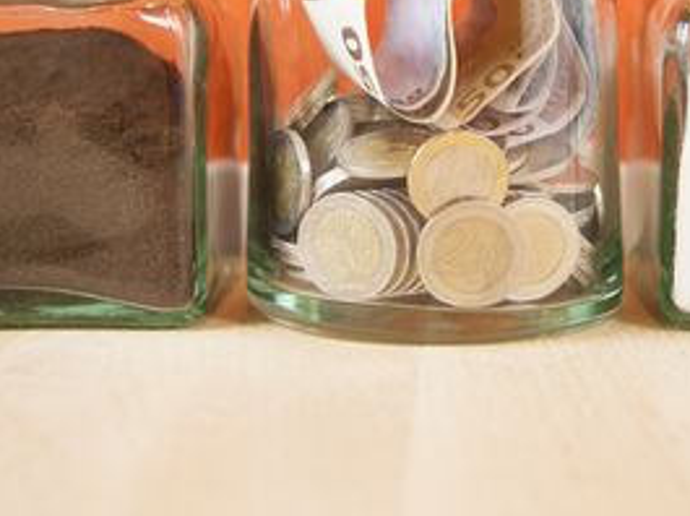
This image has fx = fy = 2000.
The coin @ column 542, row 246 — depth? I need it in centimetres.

49.0 centimetres

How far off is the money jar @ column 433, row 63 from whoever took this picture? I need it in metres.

0.489 metres

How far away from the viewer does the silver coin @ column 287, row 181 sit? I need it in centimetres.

51.1 centimetres

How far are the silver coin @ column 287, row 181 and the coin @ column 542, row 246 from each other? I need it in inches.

2.7 inches

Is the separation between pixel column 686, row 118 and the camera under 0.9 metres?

yes

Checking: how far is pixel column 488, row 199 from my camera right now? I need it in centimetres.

48.5 centimetres

